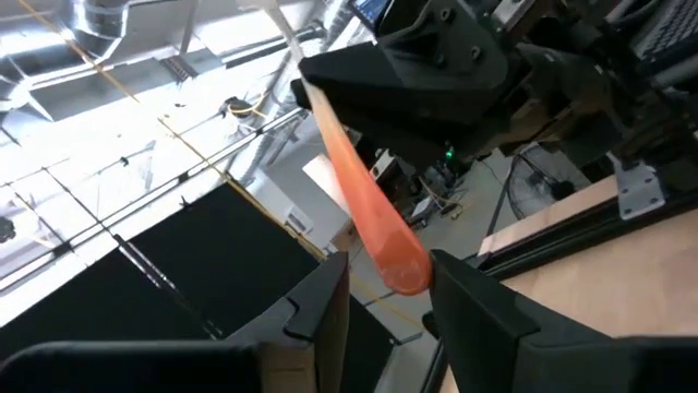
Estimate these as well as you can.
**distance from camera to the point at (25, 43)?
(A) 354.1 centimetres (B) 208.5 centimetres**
(B) 208.5 centimetres

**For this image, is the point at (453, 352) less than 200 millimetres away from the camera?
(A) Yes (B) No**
(A) Yes

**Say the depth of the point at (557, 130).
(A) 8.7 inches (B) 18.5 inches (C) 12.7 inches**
(A) 8.7 inches

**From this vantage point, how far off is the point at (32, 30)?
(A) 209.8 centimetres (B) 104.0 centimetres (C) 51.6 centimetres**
(A) 209.8 centimetres

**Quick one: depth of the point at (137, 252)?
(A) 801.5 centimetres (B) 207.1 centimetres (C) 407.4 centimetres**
(B) 207.1 centimetres

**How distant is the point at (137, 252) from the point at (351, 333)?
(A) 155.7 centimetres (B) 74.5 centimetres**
(A) 155.7 centimetres

